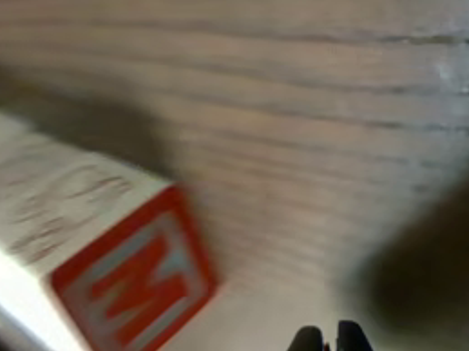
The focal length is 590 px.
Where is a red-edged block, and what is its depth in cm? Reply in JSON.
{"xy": [133, 286], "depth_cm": 10.8}
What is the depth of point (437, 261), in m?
0.07
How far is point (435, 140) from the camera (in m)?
0.06
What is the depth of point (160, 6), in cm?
8.2
